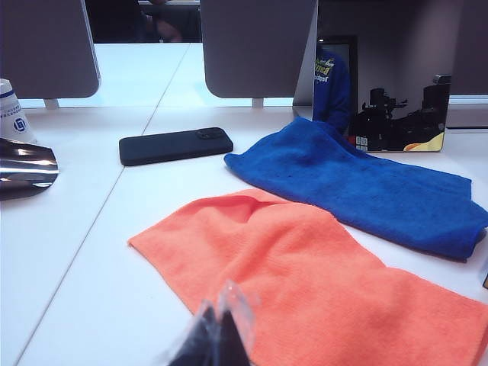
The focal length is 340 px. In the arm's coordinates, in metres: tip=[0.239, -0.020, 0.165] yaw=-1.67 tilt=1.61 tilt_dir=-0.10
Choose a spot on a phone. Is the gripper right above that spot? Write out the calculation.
Phone: pixel (138, 150)
Where the gripper would land: below the picture
Offset right in the picture ≈ -0.157 m
Offset up in the picture ≈ 0.396 m
Picture right, in the arm's axes = (cos(yaw), sin(yaw)) = (cos(-1.67), sin(-1.67)) = (-0.099, -0.995)
Picture up, in the arm's axes = (-sin(yaw), cos(yaw)) = (0.995, -0.099)
Move = offset right * picture right + offset up * picture up = -0.157 * (-0.099, -0.995) + 0.396 * (0.995, -0.099) = (0.410, 0.117) m
Goal = tip + move = (0.239, -0.020) + (0.410, 0.117) = (0.649, 0.097) m
Length of the move = sqrt(0.410^2 + 0.117^2) = 0.426 m
Lined up (within 0.02 m)? 0.426 >= 0.02, so no
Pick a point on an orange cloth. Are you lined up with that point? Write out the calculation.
Orange cloth: pixel (334, 308)
Where the gripper would land: below the picture
Offset right in the picture ≈ 0.067 m
Offset up in the picture ≈ 0.118 m
Picture right, in the arm's axes = (cos(yaw), sin(yaw)) = (cos(-1.67), sin(-1.67)) = (-0.099, -0.995)
Picture up, in the arm's axes = (-sin(yaw), cos(yaw)) = (0.995, -0.099)
Move = offset right * picture right + offset up * picture up = 0.067 * (-0.099, -0.995) + 0.118 * (0.995, -0.099) = (0.111, -0.078) m
Goal = tip + move = (0.239, -0.020) + (0.111, -0.078) = (0.350, -0.098) m
Length of the move = sqrt(0.111^2 + (-0.078)^2) = 0.136 m
Lined up (within 0.02 m)? 0.136 >= 0.02, so no
